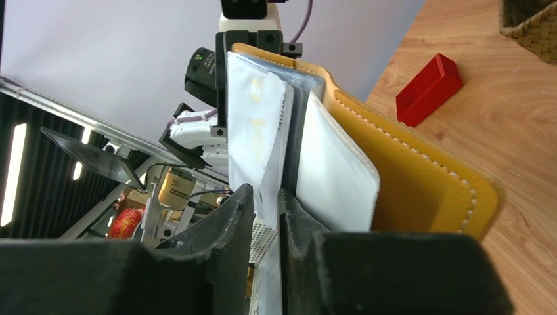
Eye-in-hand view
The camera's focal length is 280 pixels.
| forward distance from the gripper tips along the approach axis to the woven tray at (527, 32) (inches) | 6.8 |
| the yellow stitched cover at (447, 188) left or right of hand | right |
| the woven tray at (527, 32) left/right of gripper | right |
